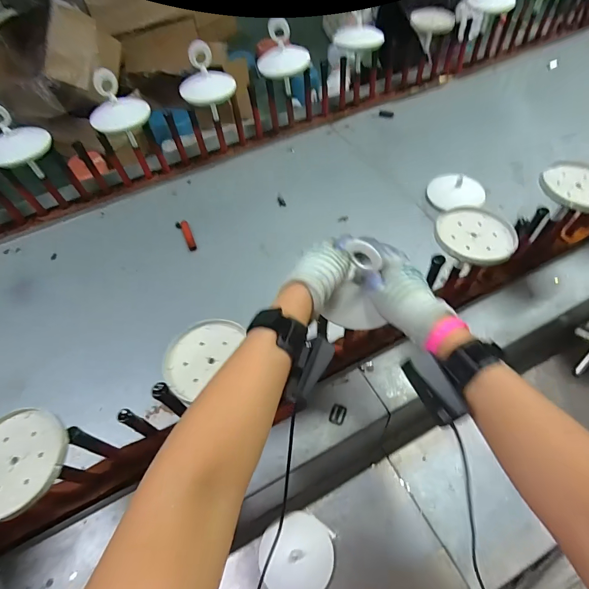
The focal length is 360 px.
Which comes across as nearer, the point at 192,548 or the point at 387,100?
the point at 192,548

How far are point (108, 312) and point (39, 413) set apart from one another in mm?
326

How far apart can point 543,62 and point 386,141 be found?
0.620 m

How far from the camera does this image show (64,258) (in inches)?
31.81

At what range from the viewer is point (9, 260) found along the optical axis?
2.698 feet

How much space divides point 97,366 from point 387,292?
582mm

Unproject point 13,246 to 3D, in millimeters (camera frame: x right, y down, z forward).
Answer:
(-648, -111, 842)

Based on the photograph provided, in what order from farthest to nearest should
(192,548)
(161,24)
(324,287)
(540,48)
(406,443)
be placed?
(161,24) → (540,48) → (406,443) → (324,287) → (192,548)

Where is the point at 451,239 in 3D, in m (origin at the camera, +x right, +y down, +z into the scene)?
(0.229, -0.080, 0.533)

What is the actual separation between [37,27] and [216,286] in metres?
1.950

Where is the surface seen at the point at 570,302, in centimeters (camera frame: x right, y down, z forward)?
(50.4, 1.5, 66.6)

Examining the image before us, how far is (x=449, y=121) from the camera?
1.022 m

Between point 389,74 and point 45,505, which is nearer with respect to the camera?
point 45,505

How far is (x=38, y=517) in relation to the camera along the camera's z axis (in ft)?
1.634

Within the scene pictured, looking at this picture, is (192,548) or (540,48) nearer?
(192,548)

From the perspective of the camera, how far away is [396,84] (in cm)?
103.7

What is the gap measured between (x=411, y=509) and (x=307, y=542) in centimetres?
19.8

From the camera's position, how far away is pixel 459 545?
0.632 metres

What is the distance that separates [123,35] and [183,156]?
1597 millimetres

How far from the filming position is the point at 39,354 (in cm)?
69.6

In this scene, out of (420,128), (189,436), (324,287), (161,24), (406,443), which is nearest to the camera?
(189,436)

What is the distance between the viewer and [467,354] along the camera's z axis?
1.177 feet

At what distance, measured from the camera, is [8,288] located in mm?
777
